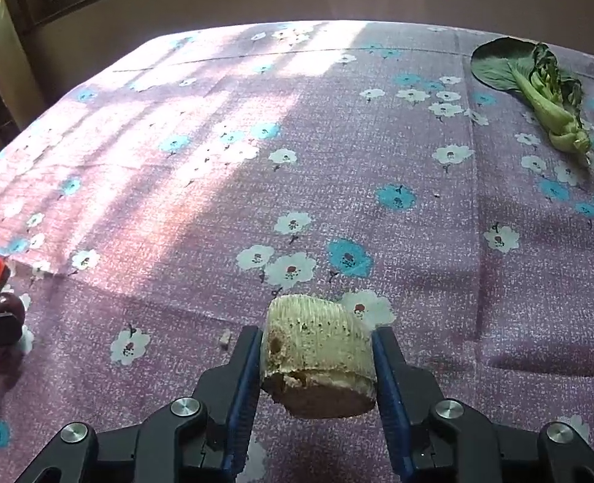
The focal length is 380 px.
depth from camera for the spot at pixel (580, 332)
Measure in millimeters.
135 mm
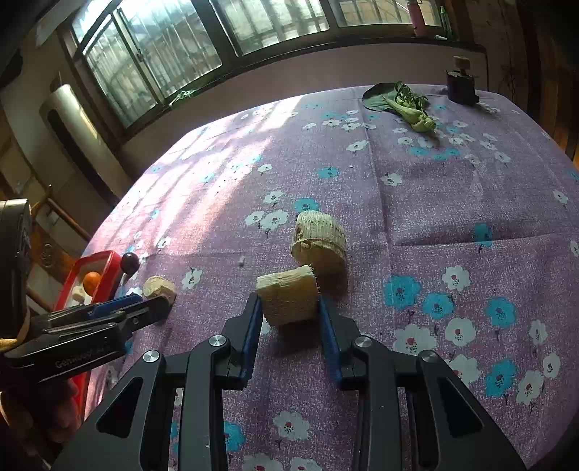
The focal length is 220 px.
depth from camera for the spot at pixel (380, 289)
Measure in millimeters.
126 mm
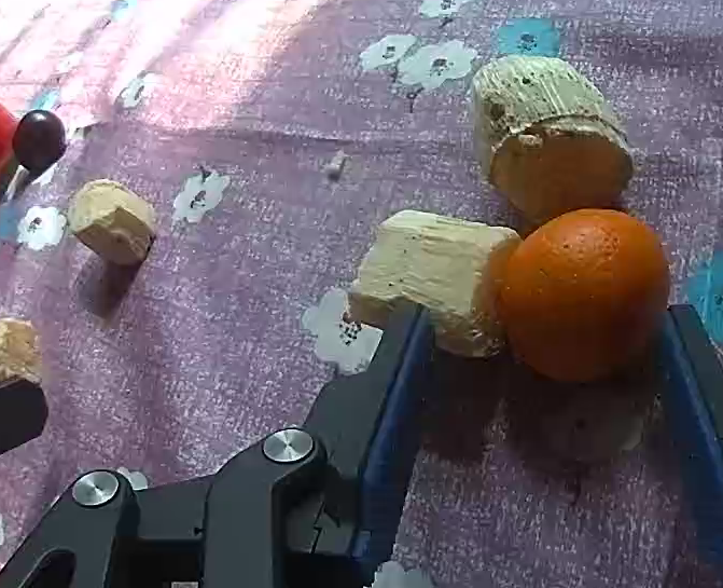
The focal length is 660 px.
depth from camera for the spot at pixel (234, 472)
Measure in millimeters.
85 mm
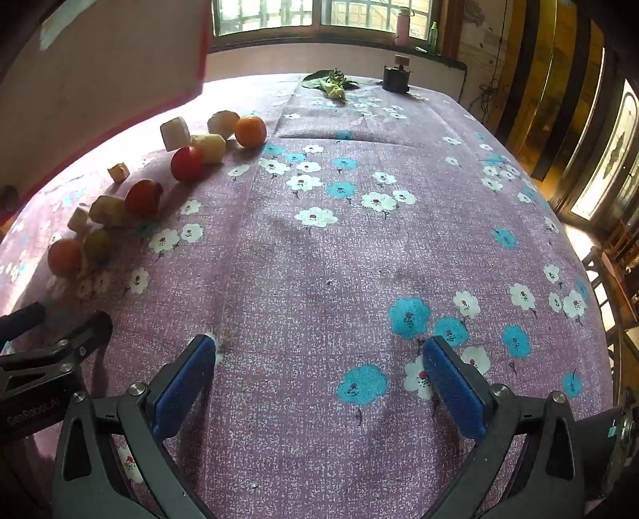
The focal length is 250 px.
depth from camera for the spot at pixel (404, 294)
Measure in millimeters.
129 mm
